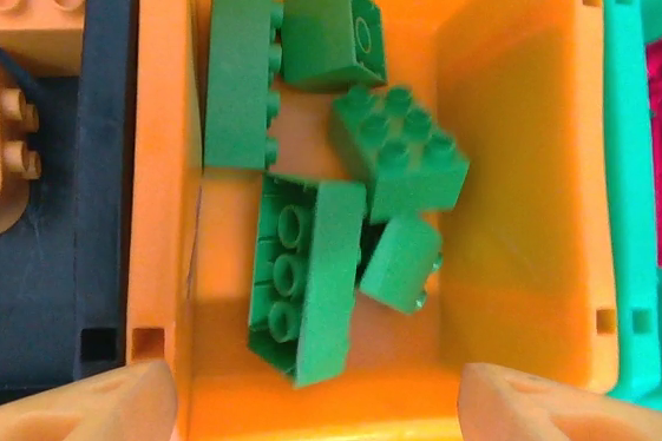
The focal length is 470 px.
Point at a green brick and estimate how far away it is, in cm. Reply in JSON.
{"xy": [246, 18], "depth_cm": 14.7}
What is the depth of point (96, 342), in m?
0.09
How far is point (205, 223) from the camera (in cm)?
17.1
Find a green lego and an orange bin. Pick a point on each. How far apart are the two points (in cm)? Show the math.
Green lego: pixel (333, 40), depth ≈ 15.7 cm
Orange bin: pixel (492, 11), depth ≈ 15.7 cm
Gap across the image ≈ 5.6 cm
Depth gap = 15.7 − 15.7 = 0.0 cm
Total distance = √(gap across the image² + depth gap²) = √(5.6² + 0.0²) = 5.6 cm
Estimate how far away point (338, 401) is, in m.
0.15
